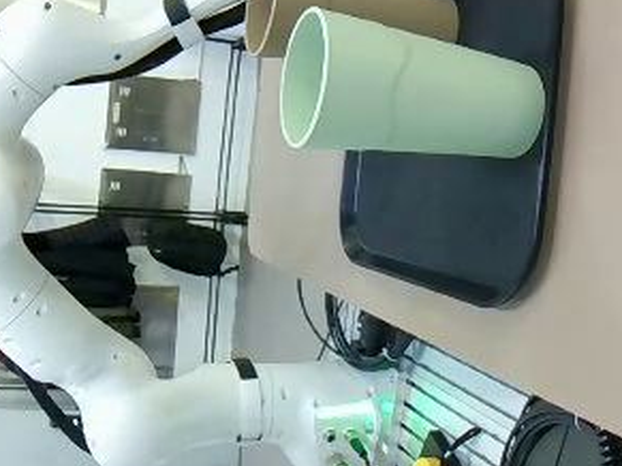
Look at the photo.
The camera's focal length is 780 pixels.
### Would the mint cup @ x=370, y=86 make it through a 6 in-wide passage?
Yes.

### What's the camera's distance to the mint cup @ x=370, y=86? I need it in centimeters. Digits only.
43.5

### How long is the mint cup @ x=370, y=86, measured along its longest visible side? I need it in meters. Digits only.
0.171

